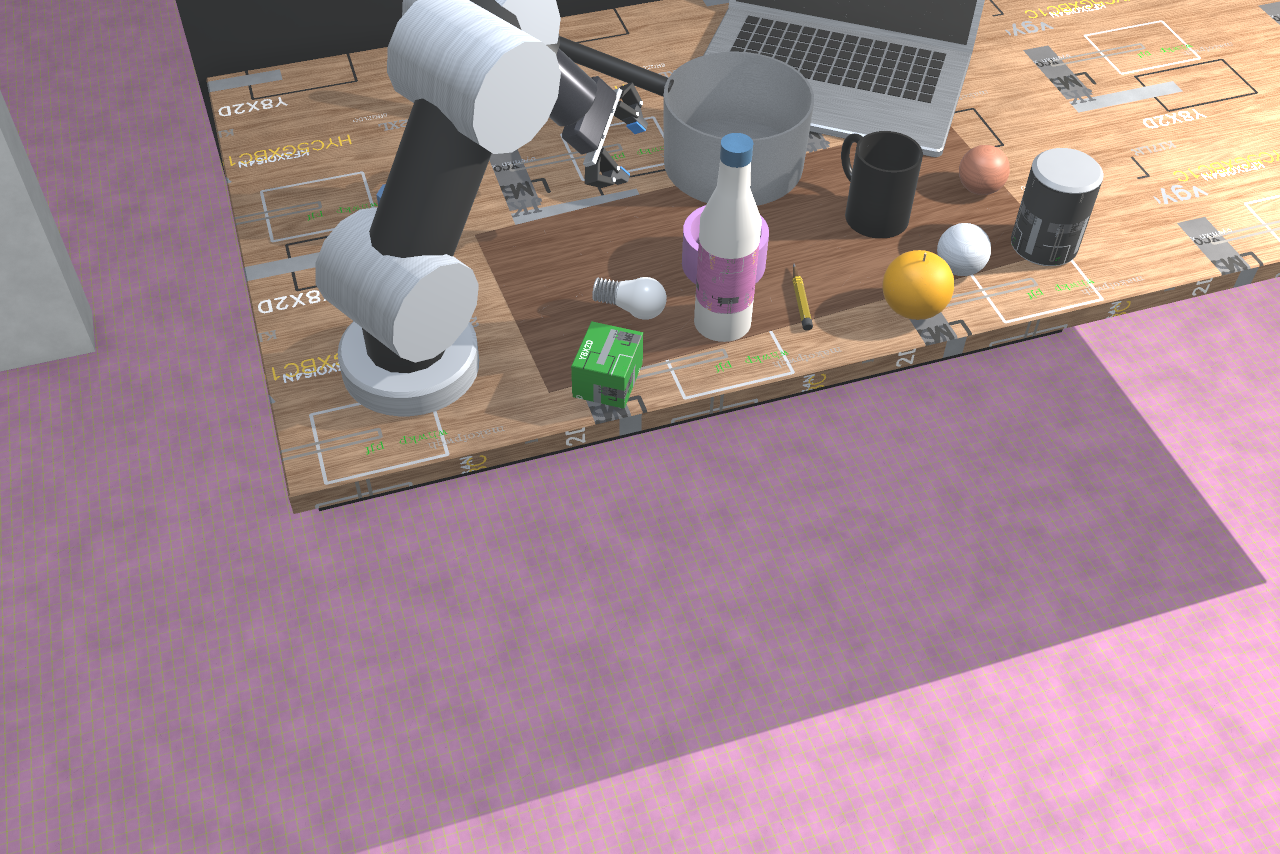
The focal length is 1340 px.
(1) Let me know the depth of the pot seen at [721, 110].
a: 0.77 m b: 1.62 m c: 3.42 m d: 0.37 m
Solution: b: 1.62 m
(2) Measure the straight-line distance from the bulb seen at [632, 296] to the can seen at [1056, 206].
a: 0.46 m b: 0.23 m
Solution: a: 0.46 m
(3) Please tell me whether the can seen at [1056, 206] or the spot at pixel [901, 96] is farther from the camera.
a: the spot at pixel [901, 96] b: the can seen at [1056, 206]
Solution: a: the spot at pixel [901, 96]
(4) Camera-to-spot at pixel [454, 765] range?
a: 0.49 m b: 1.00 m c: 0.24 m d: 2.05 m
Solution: d: 2.05 m
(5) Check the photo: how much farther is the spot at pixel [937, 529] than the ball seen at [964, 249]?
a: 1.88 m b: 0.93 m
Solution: b: 0.93 m
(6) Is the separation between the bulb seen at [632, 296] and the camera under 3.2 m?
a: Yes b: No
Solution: a: Yes
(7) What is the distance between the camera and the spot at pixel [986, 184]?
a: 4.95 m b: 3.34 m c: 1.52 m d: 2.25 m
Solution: c: 1.52 m
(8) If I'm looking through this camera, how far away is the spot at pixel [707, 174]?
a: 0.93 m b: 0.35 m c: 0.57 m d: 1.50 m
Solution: d: 1.50 m
